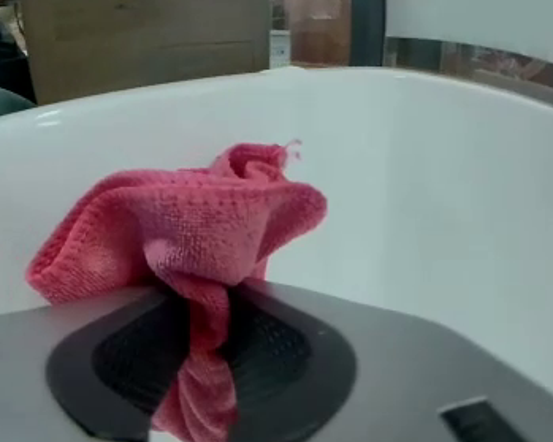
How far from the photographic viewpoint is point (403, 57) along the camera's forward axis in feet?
1.841

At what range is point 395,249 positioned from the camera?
0.220 metres

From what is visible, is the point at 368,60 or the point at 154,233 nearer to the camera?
the point at 154,233

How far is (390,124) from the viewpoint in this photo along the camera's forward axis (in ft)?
0.619

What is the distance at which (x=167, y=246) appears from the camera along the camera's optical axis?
3.13 inches

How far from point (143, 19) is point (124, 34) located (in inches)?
1.51

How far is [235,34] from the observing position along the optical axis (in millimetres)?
348

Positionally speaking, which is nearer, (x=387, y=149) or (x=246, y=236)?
(x=246, y=236)

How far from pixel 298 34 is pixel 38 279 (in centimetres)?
101.5

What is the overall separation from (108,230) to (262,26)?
0.488 metres

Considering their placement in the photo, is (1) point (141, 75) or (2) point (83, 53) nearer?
(2) point (83, 53)

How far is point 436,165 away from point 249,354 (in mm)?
183

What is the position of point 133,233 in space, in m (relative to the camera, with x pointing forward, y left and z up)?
(0.083, 0.054, -0.007)

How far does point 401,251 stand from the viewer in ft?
0.711

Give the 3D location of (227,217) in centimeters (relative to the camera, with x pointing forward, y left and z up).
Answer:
(8.0, 1.6, 0.1)

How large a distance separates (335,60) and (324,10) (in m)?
0.184

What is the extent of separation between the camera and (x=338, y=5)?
584 mm

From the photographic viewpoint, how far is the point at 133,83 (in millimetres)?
284

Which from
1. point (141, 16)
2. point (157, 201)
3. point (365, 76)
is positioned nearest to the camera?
point (157, 201)

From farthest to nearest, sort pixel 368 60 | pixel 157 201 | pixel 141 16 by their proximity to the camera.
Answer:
pixel 368 60, pixel 141 16, pixel 157 201

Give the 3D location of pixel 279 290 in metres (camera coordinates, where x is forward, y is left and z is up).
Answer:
(0.092, -0.002, -0.026)

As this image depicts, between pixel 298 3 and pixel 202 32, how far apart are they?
0.640m

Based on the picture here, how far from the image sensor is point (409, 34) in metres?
0.511
